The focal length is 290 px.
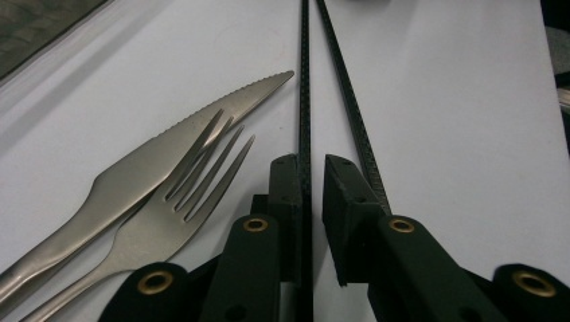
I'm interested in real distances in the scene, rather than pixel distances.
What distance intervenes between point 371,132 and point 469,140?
0.048 m

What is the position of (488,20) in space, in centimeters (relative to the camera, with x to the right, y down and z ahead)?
(13.3, -9.2, 18.9)

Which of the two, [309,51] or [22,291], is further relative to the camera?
[309,51]

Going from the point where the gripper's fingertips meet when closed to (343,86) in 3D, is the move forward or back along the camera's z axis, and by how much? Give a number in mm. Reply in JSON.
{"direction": "forward", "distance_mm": 36}

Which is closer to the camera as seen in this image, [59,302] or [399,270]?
[399,270]

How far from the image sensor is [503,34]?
0.601ft

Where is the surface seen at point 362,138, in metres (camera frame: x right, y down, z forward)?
(0.035, -0.010, 0.134)

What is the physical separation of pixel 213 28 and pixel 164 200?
0.361ft

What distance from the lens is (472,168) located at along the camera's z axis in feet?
0.429

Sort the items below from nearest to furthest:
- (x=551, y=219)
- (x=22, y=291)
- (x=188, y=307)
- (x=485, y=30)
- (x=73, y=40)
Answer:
(x=188, y=307) < (x=22, y=291) < (x=551, y=219) < (x=73, y=40) < (x=485, y=30)

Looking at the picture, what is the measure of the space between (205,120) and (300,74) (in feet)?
0.189

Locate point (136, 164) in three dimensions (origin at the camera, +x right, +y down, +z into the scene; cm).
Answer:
(-5.9, 0.1, 11.6)

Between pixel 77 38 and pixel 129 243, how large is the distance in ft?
0.416

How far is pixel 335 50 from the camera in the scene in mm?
163

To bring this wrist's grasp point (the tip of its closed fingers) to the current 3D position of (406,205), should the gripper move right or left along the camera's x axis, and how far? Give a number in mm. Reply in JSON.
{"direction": "right", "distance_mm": 40}

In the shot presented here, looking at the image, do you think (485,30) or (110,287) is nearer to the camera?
(110,287)

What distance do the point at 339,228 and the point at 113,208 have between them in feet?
0.273

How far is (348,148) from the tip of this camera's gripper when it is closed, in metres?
0.030

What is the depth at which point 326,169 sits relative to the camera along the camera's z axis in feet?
0.313

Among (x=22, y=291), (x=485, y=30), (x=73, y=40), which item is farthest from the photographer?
(x=485, y=30)

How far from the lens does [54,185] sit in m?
0.115

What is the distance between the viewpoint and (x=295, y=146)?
0.131m

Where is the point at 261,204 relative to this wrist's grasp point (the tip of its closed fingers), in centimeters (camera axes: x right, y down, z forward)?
(-1.6, 0.5, -2.8)

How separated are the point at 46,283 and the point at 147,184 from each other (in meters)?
0.044

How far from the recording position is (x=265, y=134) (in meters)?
0.134

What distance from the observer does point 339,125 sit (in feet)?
0.455

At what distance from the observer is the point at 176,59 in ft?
0.509
